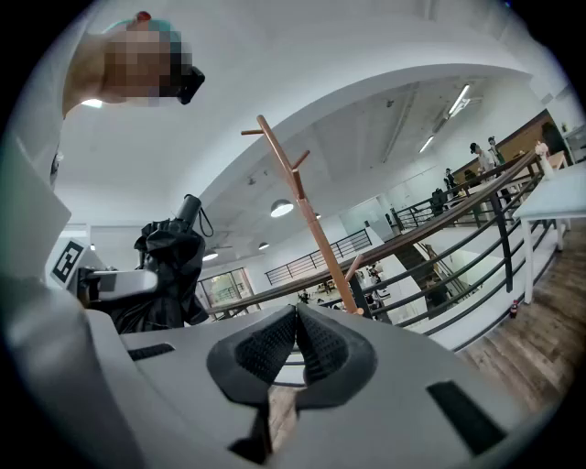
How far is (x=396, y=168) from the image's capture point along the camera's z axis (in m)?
5.606

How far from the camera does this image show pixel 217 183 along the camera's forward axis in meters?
1.301

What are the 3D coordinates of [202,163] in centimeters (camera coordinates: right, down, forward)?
(-114.2, -89.4, 137.1)

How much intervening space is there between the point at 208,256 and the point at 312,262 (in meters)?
4.913

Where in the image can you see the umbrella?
(168, 267)

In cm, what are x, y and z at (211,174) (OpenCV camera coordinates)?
(-90.6, -66.9, 126.6)

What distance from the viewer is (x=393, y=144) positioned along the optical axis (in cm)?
390.0

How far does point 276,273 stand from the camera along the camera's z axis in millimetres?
7701

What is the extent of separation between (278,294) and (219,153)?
154.7 centimetres

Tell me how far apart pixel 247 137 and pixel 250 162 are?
243 mm

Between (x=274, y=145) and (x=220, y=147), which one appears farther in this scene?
(x=220, y=147)

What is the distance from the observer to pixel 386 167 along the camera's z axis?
5.573 metres

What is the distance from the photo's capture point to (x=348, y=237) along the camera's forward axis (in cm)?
670.4

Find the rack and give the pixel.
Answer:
(307, 215)

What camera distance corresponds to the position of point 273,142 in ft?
1.470

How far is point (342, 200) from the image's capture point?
6.372 m

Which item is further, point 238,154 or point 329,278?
point 238,154

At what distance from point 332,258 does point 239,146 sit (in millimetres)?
1351

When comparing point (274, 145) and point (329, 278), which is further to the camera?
point (329, 278)
